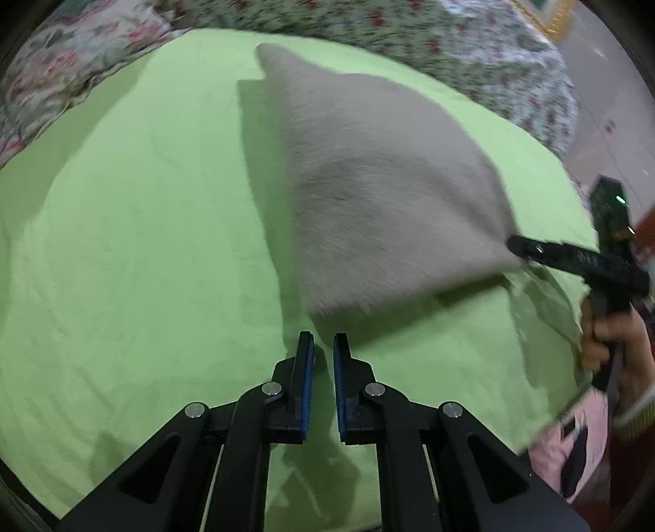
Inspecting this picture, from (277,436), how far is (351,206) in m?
0.106

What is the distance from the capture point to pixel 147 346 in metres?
0.103

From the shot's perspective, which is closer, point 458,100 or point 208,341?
point 208,341

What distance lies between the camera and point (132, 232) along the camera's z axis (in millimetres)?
128

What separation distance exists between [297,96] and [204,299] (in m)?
0.139

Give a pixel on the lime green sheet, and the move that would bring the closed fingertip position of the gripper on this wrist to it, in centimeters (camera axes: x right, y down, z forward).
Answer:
[135,229], offset (-12.1, -6.3, -0.1)

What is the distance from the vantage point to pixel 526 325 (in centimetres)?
18.8

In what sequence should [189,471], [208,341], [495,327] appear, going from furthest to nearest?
[495,327] > [208,341] > [189,471]

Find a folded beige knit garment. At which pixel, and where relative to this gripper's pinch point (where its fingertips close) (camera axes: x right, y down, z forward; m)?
[389, 197], offset (0.036, -0.075, -0.003)

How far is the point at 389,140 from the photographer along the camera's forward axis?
13.7 centimetres

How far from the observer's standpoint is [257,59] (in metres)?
0.273

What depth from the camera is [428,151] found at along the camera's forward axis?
0.146 meters

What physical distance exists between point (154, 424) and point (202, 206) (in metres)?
0.135

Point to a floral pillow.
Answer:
(62, 70)

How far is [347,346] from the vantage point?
0.105 meters

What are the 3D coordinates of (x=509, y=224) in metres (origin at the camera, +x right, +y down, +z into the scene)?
(0.168, -0.044, 0.180)

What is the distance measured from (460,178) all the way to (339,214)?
3.95 inches

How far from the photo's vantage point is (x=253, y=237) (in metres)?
0.150

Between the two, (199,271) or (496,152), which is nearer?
(199,271)

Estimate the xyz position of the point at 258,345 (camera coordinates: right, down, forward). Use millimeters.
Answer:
(-32, 36, 121)
